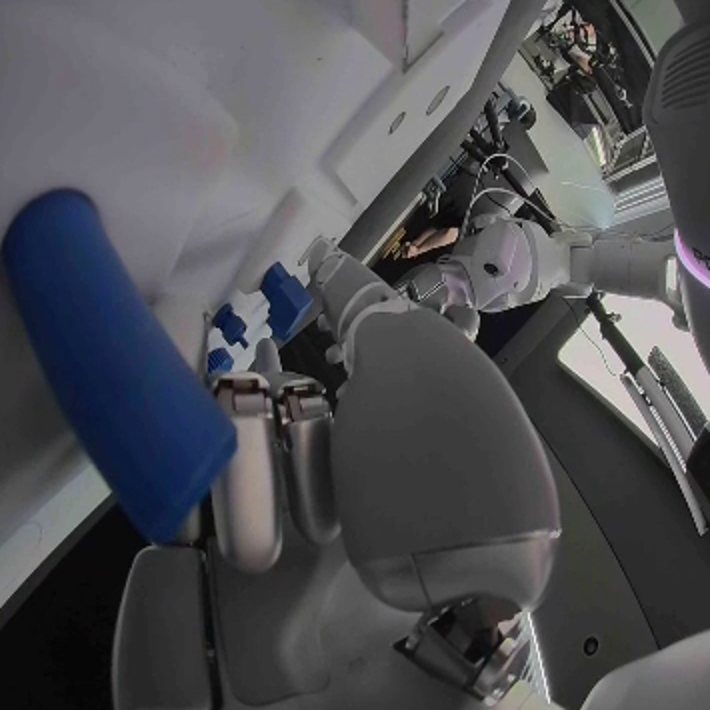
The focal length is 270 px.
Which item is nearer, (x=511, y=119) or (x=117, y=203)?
(x=117, y=203)

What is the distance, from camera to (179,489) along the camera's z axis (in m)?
0.02

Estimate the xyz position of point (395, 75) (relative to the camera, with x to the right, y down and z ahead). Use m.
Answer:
(0.019, -0.102, 0.097)

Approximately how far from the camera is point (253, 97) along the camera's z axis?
0.180ft

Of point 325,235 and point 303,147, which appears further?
point 325,235

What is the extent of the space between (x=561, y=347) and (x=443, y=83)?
286.8cm

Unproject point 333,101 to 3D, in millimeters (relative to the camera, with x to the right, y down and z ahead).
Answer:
(-8, -76, 84)

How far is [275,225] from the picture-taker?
116mm

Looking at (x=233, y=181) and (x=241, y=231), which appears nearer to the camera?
(x=233, y=181)

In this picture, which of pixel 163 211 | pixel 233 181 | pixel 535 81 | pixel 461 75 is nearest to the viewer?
pixel 163 211

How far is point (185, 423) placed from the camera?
25 mm

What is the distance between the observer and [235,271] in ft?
0.39

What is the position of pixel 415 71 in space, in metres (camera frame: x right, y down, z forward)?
(0.029, -0.105, 0.097)

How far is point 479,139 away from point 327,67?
2.856ft

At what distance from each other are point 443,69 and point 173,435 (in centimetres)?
17.1

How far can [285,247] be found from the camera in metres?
0.13

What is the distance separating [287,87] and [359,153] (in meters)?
0.06

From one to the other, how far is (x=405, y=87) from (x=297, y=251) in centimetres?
9.3

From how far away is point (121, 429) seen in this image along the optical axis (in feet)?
0.07

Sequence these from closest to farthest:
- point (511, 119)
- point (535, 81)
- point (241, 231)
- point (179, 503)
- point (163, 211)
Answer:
1. point (179, 503)
2. point (163, 211)
3. point (241, 231)
4. point (511, 119)
5. point (535, 81)

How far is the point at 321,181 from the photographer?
12.7 centimetres

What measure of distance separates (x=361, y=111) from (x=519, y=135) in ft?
5.26

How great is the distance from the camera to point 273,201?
0.341 feet
